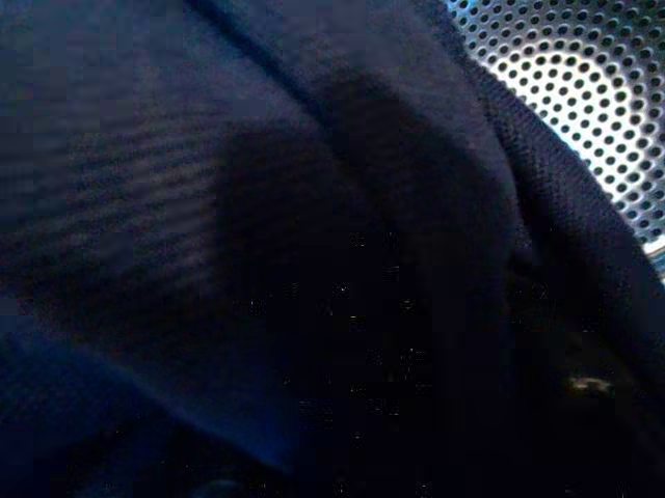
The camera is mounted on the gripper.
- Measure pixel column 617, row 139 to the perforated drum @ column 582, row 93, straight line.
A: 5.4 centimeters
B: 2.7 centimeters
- A
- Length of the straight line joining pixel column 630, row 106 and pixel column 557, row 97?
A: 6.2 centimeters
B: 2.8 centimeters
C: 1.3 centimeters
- A
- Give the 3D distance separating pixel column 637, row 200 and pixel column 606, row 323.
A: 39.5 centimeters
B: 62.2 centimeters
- A
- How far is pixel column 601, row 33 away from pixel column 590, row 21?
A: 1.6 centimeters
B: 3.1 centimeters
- A
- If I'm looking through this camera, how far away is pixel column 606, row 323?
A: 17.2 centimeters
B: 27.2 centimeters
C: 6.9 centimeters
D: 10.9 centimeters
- C
